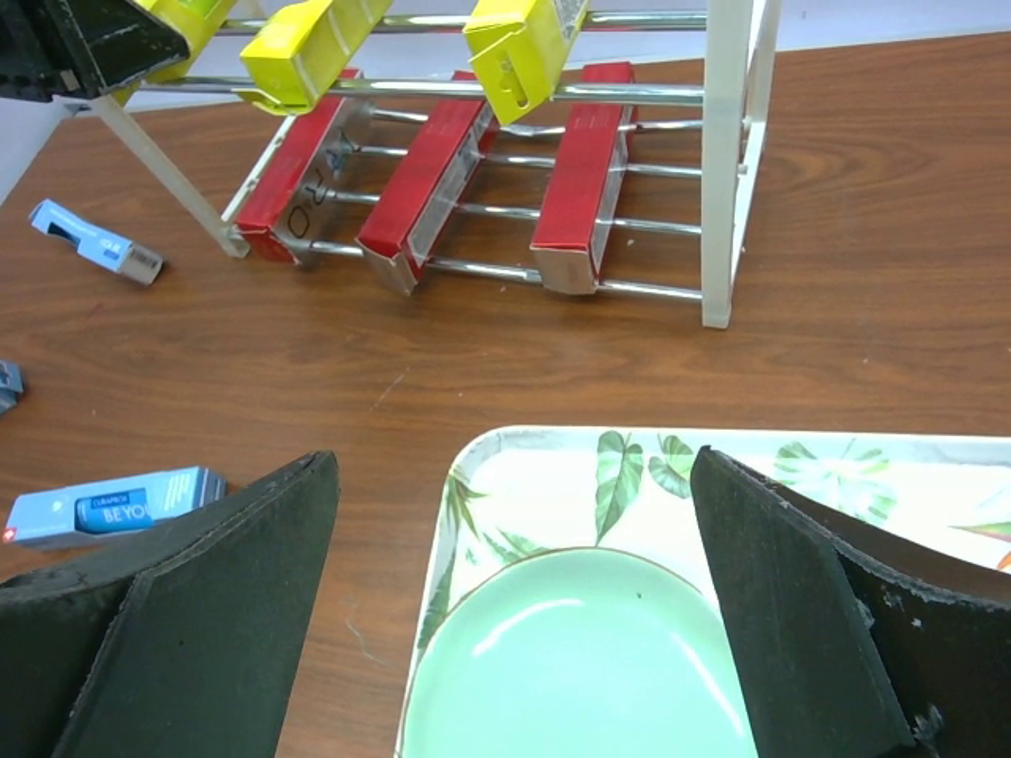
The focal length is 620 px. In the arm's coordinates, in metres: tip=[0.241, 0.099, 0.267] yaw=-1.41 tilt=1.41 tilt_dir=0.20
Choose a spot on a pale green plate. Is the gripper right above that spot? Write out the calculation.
Pale green plate: pixel (588, 654)
Spot straight below the gripper: (612, 628)
Error right in the picture ≈ -0.014 m
Error up in the picture ≈ -0.013 m
Picture right, in the arm's axes = (cos(yaw), sin(yaw)) = (cos(-1.41), sin(-1.41)) = (0.160, -0.987)
Picture up, in the arm's axes = (-sin(yaw), cos(yaw)) = (0.987, 0.160)
Move = error right × picture right + error up × picture up = -0.014 × (0.160, -0.987) + (-0.013) × (0.987, 0.160) = (-0.015, 0.012) m
New position = tip + move = (0.241, 0.099) + (-0.015, 0.012) = (0.226, 0.111) m
Length of the move = √((-0.015)² + 0.012²) = 0.019 m
Lined up (within 0.02 m)? 0.019 < 0.02, so yes
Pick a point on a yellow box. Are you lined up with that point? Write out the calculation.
Yellow box: pixel (522, 40)
Spot straight below the gripper: (612, 628)
Error right in the picture ≈ -0.001 m
Error up in the picture ≈ 0.213 m
Picture right, in the arm's axes = (cos(yaw), sin(yaw)) = (cos(-1.41), sin(-1.41)) = (0.160, -0.987)
Picture up, in the arm's axes = (-sin(yaw), cos(yaw)) = (0.987, 0.160)
Move = error right × picture right + error up × picture up = -0.001 × (0.160, -0.987) + 0.213 × (0.987, 0.160) = (0.210, 0.035) m
New position = tip + move = (0.241, 0.099) + (0.210, 0.035) = (0.451, 0.134) m
Length of the move = √(0.210² + 0.035²) = 0.213 m
Lined up (within 0.02 m)? 0.213 ≥ 0.02, so no
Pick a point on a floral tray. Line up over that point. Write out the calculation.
Floral tray: pixel (531, 490)
Spot straight below the gripper: (612, 628)
Error right in the picture ≈ -0.047 m
Error up in the picture ≈ 0.091 m
Picture right, in the arm's axes = (cos(yaw), sin(yaw)) = (cos(-1.41), sin(-1.41)) = (0.160, -0.987)
Picture up, in the arm's axes = (-sin(yaw), cos(yaw)) = (0.987, 0.160)
Move = error right × picture right + error up × picture up = -0.047 × (0.160, -0.987) + 0.091 × (0.987, 0.160) = (0.082, 0.061) m
New position = tip + move = (0.241, 0.099) + (0.082, 0.061) = (0.323, 0.160) m
Length of the move = √(0.082² + 0.061²) = 0.102 m
Lined up to begin with (within 0.02 m)? 0.102 ≥ 0.02, so no
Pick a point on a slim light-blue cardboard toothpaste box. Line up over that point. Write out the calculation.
Slim light-blue cardboard toothpaste box: pixel (82, 514)
Spot straight below the gripper: (612, 628)
Error right in the picture ≈ -0.380 m
Error up in the picture ≈ 0.090 m
Picture right, in the arm's axes = (cos(yaw), sin(yaw)) = (cos(-1.41), sin(-1.41)) = (0.160, -0.987)
Picture up, in the arm's axes = (-sin(yaw), cos(yaw)) = (0.987, 0.160)
Move = error right × picture right + error up × picture up = -0.380 × (0.160, -0.987) + 0.090 × (0.987, 0.160) = (0.028, 0.389) m
New position = tip + move = (0.241, 0.099) + (0.028, 0.389) = (0.269, 0.488) m
Length of the move = √(0.028² + 0.389²) = 0.390 m
Lined up to begin with (within 0.02 m)? 0.390 ≥ 0.02, so no
